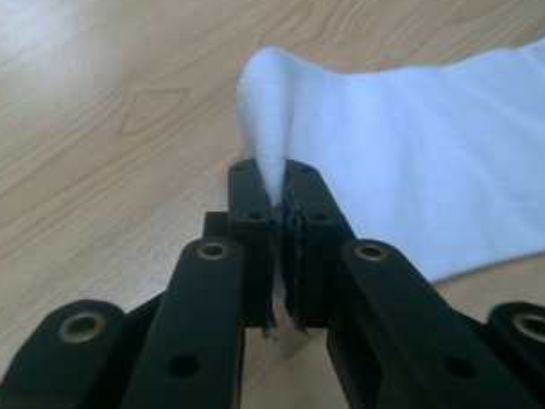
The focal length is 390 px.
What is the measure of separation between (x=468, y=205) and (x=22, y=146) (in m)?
0.16

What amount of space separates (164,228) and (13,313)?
50 mm

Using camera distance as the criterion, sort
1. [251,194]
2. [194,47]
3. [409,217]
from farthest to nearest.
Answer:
[194,47] > [409,217] > [251,194]

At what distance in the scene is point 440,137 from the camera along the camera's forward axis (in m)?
0.15

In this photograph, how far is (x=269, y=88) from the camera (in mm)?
114

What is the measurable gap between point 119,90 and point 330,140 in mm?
82

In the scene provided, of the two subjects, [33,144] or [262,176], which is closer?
[262,176]

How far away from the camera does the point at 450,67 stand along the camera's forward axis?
6.65 inches

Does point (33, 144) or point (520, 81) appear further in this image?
point (520, 81)

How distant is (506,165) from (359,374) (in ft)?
0.35

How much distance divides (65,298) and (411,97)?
0.464 feet

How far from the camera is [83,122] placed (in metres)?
0.14

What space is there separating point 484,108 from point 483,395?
5.42 inches

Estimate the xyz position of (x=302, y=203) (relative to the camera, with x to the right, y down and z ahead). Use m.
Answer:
(0.006, 0.000, 0.089)

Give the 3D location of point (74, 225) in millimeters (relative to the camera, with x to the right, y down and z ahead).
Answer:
(-64, 7, 121)

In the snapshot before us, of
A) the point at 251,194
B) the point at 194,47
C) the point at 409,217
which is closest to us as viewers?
the point at 251,194

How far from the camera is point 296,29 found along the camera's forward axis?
0.17m

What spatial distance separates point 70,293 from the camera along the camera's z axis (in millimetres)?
112

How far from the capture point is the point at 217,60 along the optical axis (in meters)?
0.16

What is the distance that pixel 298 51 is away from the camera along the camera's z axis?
164 mm

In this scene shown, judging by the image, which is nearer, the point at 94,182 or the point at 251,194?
the point at 251,194

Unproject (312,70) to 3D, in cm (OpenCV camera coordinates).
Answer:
(1.5, -4.9, 14.4)

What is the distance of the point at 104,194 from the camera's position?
127 millimetres
